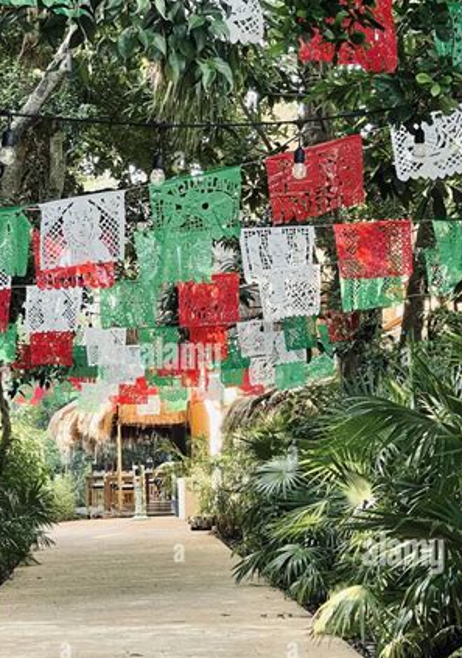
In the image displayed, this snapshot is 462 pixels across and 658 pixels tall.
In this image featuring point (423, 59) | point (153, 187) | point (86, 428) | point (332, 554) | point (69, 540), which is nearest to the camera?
point (423, 59)

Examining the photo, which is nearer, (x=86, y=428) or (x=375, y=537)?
(x=375, y=537)

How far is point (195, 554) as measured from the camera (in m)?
19.3

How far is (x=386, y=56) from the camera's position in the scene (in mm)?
8611

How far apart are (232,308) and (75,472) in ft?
73.4

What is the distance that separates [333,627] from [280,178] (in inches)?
138

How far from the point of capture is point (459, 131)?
8078 millimetres

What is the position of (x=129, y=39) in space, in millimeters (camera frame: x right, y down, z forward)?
(-393, -1121, 5100)

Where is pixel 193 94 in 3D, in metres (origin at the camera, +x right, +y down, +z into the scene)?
(-0.29, -1.81, 10.13)

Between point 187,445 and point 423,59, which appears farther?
point 187,445

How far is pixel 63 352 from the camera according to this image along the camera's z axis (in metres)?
14.6

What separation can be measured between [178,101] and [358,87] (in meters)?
2.29

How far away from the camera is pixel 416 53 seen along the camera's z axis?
975cm

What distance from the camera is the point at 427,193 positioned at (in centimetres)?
901

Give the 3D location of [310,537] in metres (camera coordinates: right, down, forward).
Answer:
(0.77, 2.02, 12.56)

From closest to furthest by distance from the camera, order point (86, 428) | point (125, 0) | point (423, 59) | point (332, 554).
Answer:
point (125, 0) < point (423, 59) < point (332, 554) < point (86, 428)

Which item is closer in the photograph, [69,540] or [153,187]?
[153,187]

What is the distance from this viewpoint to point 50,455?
106 ft

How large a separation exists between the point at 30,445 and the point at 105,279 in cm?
959

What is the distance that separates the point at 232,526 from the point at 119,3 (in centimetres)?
1735

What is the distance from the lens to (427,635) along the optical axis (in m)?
8.42

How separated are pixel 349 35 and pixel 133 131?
22.0 feet

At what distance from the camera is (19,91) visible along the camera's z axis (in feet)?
42.0
